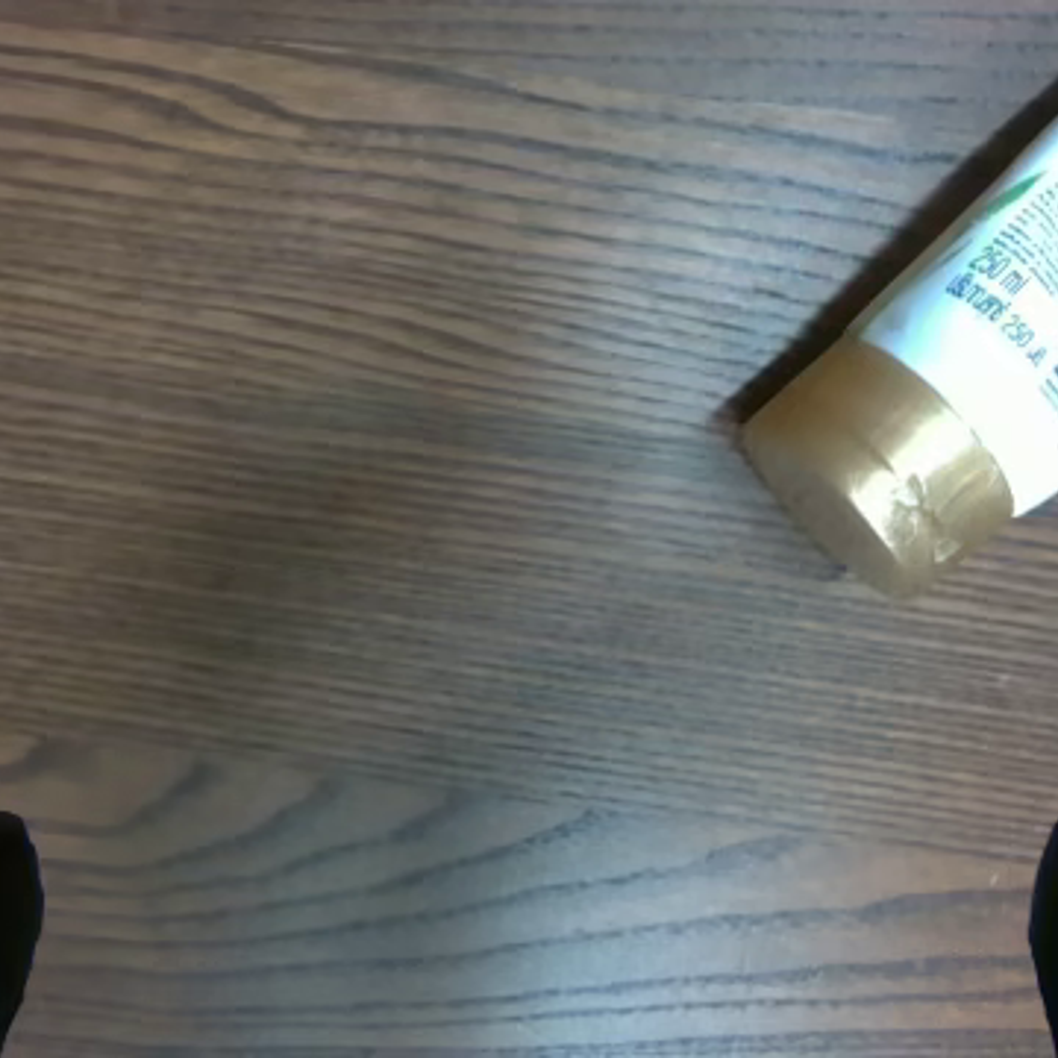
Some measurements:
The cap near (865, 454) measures 2 inches across.
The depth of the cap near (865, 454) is 7 inches.
